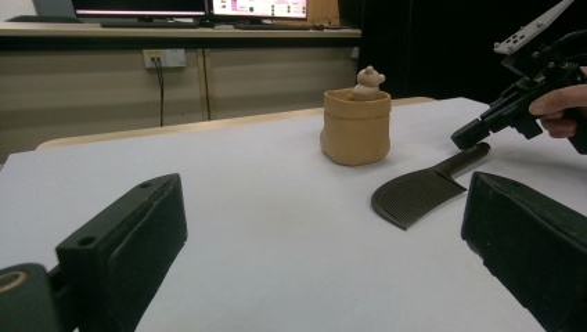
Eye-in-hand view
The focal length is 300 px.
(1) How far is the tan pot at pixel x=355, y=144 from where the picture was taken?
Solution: Roughly 34.1 cm from the viewpoint.
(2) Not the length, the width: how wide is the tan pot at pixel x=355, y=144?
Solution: Approximately 7.3 cm.
